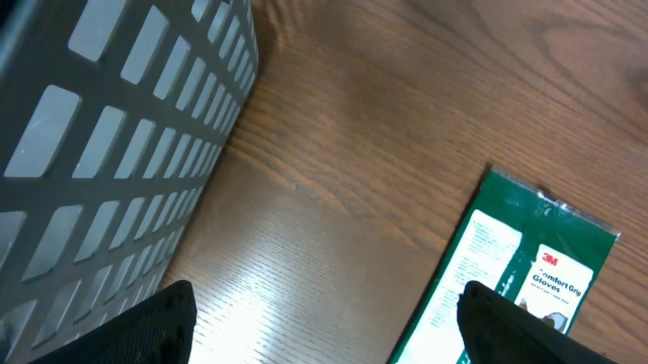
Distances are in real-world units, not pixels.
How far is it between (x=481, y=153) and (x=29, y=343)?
34.8 centimetres

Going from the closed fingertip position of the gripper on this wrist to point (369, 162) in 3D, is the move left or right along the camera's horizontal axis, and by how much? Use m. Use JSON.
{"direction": "right", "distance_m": 0.042}

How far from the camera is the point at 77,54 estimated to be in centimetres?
8.6

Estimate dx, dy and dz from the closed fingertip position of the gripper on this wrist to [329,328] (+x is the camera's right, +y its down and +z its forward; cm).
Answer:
(0.3, 11.0, 22.6)

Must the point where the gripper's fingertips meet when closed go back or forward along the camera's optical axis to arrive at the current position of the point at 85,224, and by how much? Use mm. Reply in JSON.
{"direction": "forward", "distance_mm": 28}

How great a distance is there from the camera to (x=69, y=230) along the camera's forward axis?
0.12 metres

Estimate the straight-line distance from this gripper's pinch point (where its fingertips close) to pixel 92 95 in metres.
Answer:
0.09

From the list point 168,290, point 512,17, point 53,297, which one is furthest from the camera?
point 512,17

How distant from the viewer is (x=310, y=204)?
324 millimetres

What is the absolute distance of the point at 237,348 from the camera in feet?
1.05

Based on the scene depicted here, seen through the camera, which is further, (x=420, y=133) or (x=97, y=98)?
(x=420, y=133)

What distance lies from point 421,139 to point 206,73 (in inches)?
8.74

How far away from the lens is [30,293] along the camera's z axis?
0.11 meters

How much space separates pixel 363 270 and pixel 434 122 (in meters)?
0.16

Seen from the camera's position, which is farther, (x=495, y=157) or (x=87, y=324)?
(x=495, y=157)

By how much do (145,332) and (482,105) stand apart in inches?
13.44

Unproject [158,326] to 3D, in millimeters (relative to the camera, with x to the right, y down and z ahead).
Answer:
(-39, 33, 76)

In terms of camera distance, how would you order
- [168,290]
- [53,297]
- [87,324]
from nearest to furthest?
[168,290] < [53,297] < [87,324]

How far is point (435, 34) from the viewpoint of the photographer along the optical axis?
1.080ft

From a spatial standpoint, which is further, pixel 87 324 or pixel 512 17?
pixel 512 17

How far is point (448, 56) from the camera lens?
1.079 ft

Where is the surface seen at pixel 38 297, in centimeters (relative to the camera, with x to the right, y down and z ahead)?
(-10.3, 4.1, 11.6)

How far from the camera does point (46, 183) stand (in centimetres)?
9.5

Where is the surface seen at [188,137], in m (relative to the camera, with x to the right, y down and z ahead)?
(-0.078, -0.026, 0.185)

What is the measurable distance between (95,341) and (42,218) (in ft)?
0.21

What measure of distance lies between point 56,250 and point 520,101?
1.236ft

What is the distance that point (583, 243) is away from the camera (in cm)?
31.5
